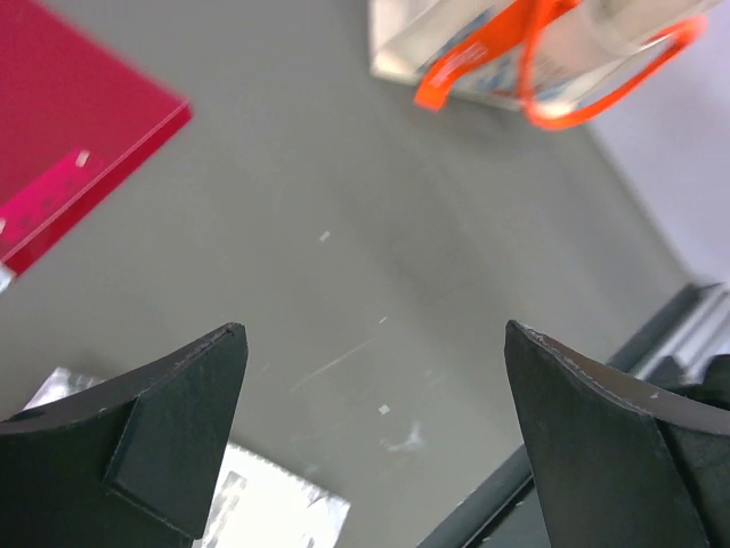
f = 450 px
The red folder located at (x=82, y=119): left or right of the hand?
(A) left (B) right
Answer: A
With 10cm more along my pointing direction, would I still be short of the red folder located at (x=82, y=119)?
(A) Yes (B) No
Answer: A
